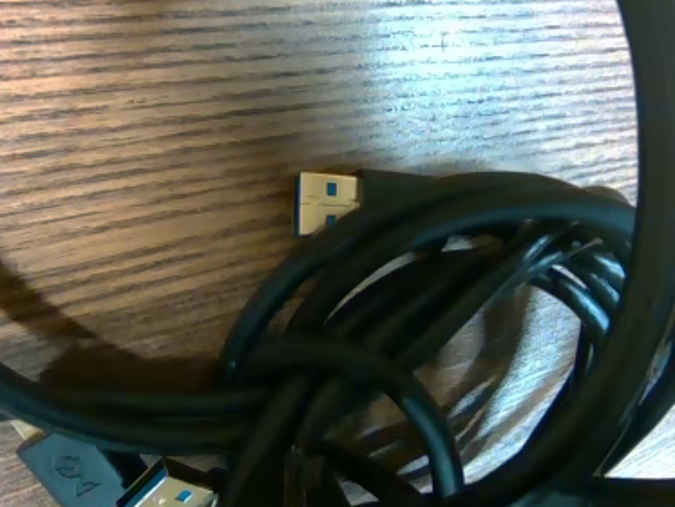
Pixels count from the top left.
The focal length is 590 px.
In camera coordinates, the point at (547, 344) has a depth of 17.7 cm.
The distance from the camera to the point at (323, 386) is 10.5 cm.
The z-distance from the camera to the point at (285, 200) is 11.3 cm.
